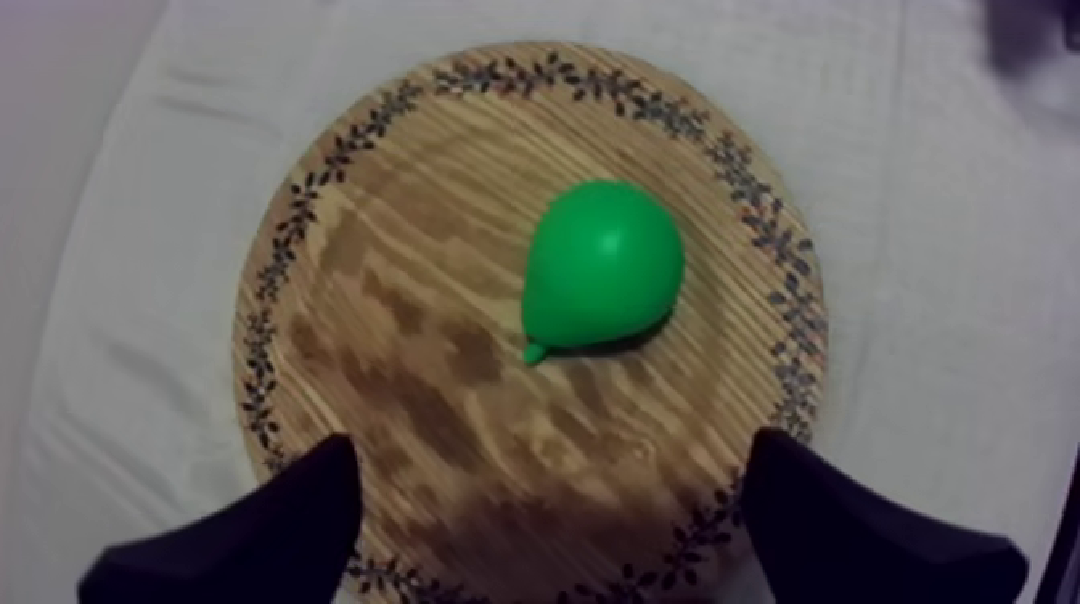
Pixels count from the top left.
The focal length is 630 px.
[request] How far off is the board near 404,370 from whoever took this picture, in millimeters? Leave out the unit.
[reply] 331
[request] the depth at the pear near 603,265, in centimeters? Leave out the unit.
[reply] 25.6
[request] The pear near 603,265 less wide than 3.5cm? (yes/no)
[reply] no
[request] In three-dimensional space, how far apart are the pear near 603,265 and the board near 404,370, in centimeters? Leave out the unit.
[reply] 13.4
